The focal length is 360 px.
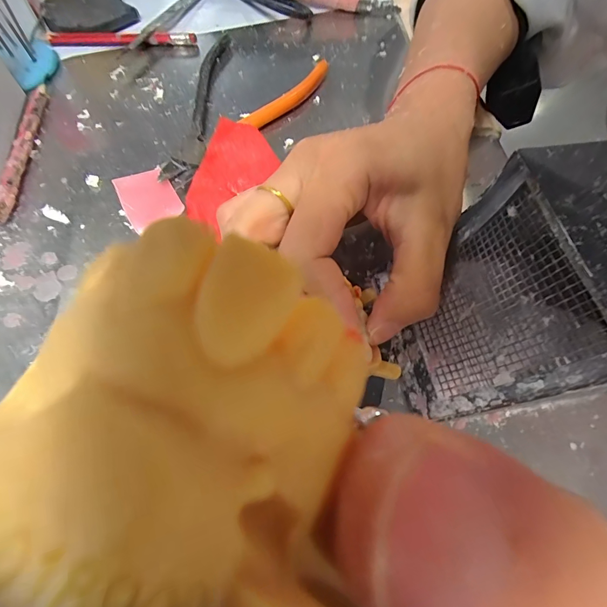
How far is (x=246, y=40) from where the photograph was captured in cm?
29.2

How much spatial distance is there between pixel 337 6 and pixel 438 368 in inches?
12.58

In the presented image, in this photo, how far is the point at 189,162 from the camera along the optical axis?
0.736ft

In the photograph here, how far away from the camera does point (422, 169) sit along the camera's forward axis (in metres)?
0.144

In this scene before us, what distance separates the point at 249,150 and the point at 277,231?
10.9 cm

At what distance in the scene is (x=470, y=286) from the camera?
0.165 metres

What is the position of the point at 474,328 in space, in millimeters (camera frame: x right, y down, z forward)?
(76, 11, 162)

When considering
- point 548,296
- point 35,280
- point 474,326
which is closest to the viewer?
point 548,296

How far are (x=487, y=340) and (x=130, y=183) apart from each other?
21.5 centimetres

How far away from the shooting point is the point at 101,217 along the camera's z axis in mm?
215

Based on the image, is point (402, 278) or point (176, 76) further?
point (176, 76)

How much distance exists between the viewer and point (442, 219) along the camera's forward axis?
147 millimetres

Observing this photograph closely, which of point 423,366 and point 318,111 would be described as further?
point 318,111

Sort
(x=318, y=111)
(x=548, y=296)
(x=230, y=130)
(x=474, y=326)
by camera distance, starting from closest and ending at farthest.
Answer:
(x=548, y=296)
(x=474, y=326)
(x=230, y=130)
(x=318, y=111)

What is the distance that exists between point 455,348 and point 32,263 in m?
0.226

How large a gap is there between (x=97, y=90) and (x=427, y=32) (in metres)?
0.223

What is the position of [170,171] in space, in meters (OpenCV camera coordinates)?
(-0.083, -0.083, 0.225)

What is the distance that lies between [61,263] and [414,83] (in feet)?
0.705

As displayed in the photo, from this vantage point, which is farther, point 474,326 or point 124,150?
point 124,150

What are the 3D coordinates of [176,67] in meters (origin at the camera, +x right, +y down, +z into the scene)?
(-0.096, -0.179, 0.271)

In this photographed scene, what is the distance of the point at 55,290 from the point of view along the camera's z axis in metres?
0.195

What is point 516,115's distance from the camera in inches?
10.16

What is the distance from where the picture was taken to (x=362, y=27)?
0.316 meters
